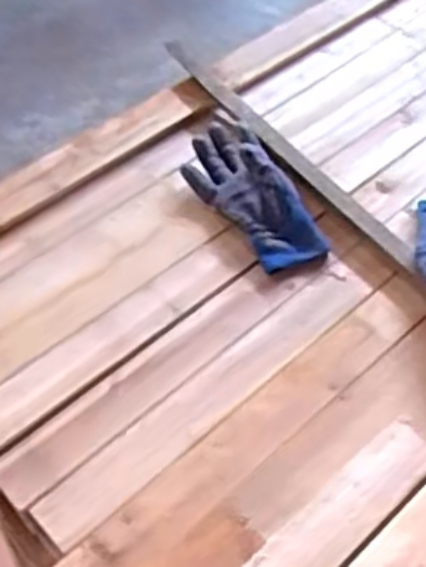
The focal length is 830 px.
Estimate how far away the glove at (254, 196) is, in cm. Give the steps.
Edges: (211, 123), (321, 261)
True size ≈ 20.7 cm
Size in pixels = √((321 − 211)² + (261 − 123)²) = 176 px
Depth = focal length × true size ÷ size in pixels = 830 × 20.7 ÷ 176 = 97.6 cm
